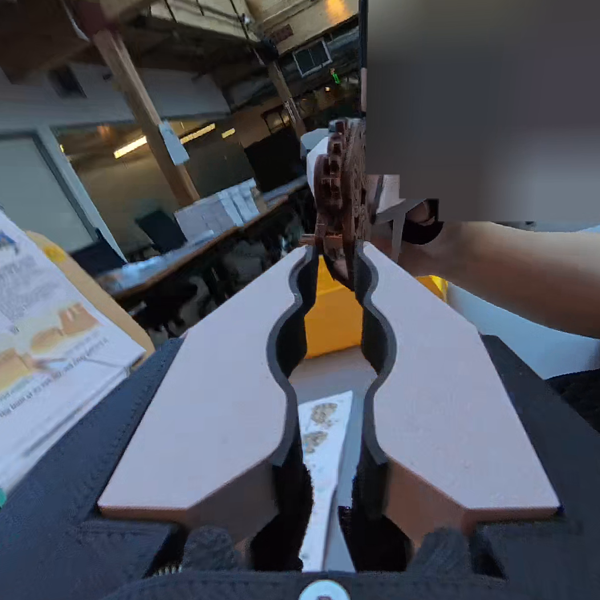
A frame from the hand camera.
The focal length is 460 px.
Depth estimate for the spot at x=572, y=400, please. Approximately 370 millimeters.
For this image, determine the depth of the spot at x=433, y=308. Approximately 101 millimeters.
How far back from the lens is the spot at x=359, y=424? Approximately 506 millimeters.
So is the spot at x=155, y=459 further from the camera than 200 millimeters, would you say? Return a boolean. False
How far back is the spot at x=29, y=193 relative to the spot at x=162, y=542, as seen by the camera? Approximately 4915 millimeters.
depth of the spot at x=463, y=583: Approximately 52 millimeters.
